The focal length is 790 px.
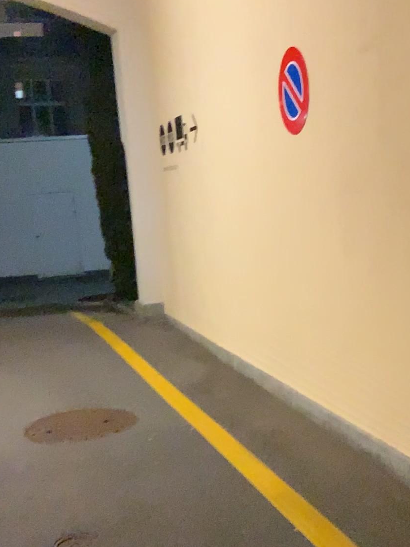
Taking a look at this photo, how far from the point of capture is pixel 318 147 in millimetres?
4562

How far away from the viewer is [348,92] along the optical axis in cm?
410

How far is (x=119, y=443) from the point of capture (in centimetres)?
468

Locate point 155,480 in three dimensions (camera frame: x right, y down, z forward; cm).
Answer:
(-26, 108, 405)

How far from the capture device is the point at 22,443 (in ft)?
15.9

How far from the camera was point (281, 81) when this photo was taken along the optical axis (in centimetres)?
498

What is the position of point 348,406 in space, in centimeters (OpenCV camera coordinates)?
(83, 77, 451)

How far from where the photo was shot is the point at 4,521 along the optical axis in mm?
3688

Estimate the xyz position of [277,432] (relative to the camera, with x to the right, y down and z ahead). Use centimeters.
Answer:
(44, 95, 466)

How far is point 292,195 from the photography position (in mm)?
5043

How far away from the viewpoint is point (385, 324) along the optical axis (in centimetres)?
396

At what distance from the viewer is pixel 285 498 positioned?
368 centimetres
